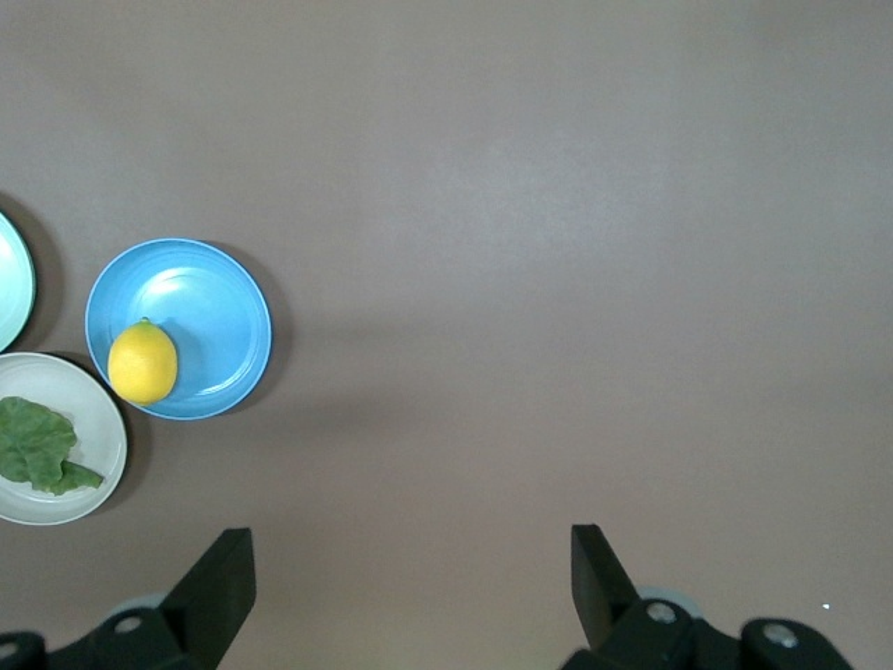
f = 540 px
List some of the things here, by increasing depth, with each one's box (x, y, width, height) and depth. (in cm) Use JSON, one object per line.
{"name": "yellow lemon", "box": [107, 318, 70, 87], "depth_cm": 54.8}
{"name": "light turquoise plate", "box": [0, 214, 35, 138], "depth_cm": 58.3}
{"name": "white plate", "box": [0, 353, 127, 172], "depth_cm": 59.9}
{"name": "green leafy lettuce", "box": [0, 396, 103, 100], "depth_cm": 60.1}
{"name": "blue plate", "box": [85, 239, 187, 181], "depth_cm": 60.1}

